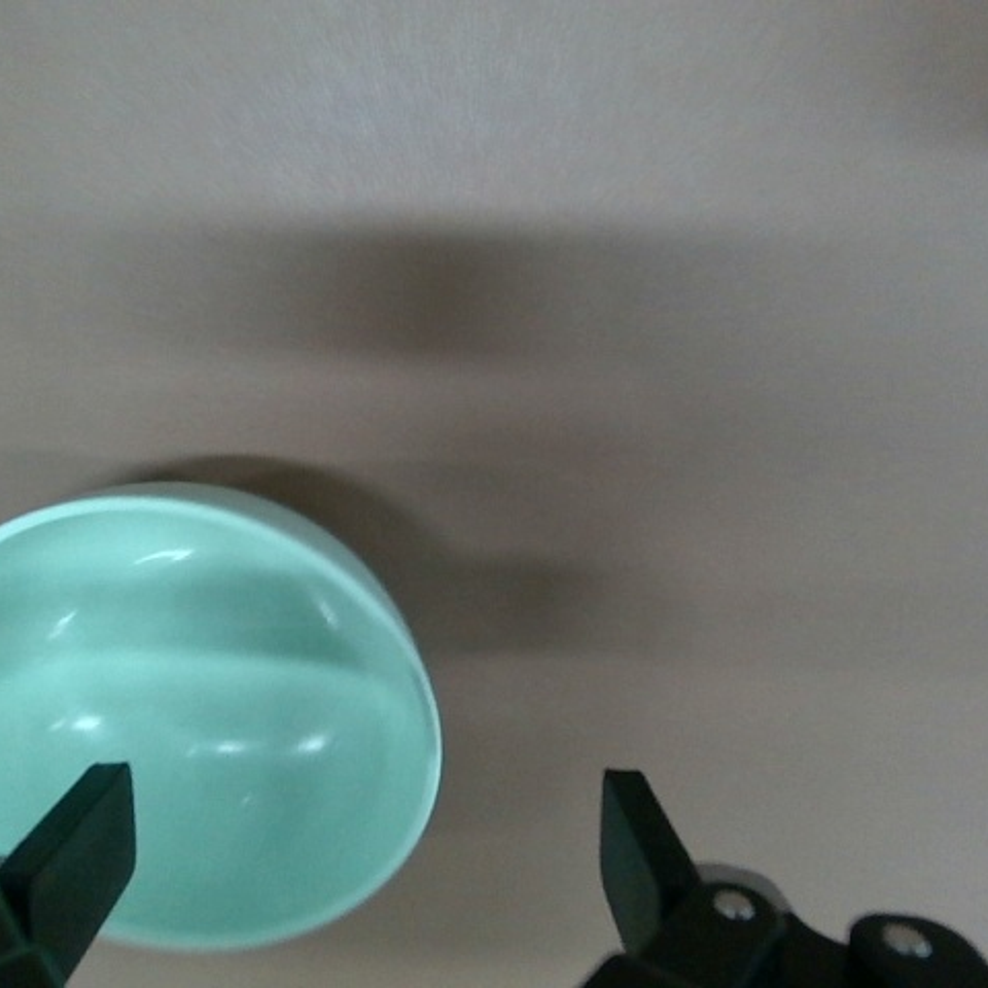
Prompt: Should the TCP slide left or right to align with the green bowl located at (x=182, y=632)? Reply in plain English.
Response: The answer is left.

Prompt: Along the gripper's pointing direction, how far is the fingertip plane from the green bowl located at (x=182, y=632)? Round it. Reply in plain English.
Response: Roughly 7 centimeters ahead of the tips.

Prompt: For pointing straight at the green bowl located at (x=182, y=632), is the needed shift up or down in the camera frame? Reply in plain English.
Response: Up from the camera's view.

